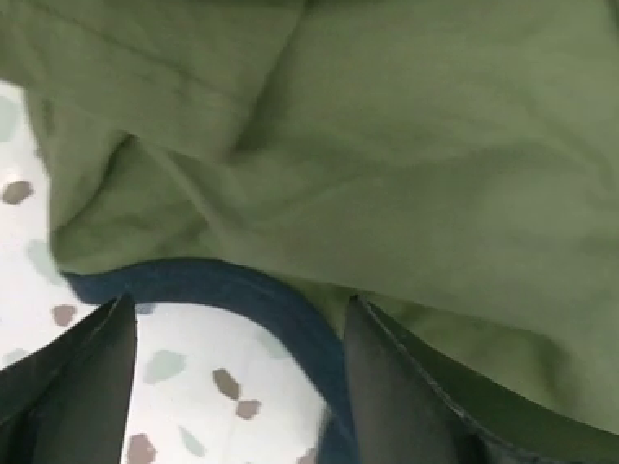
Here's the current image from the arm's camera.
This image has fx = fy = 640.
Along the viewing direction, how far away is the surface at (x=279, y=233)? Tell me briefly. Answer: Depth: 19.9 cm.
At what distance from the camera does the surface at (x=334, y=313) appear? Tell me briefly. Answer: Somewhere near 20.5 cm.
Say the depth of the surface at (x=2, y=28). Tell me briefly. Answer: The surface at (x=2, y=28) sits about 18.3 cm away.
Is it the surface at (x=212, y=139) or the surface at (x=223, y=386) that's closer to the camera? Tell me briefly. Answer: It's the surface at (x=212, y=139).
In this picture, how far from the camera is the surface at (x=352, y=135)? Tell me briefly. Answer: It's about 20.3 cm away.
